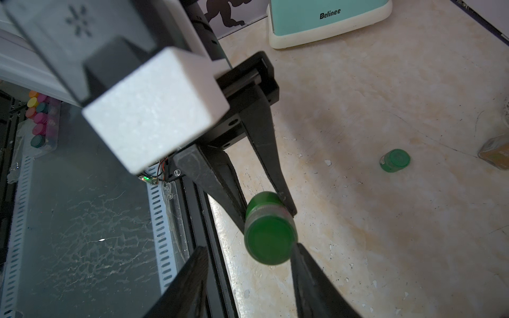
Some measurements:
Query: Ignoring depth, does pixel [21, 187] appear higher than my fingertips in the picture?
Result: Yes.
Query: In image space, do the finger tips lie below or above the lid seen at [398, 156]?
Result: Below.
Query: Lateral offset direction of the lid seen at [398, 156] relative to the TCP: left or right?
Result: Right.
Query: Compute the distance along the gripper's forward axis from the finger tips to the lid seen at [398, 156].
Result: Roughly 21.6 centimeters.
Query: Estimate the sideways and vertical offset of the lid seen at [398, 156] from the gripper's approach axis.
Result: 26.1 centimeters right and 5.6 centimeters down.
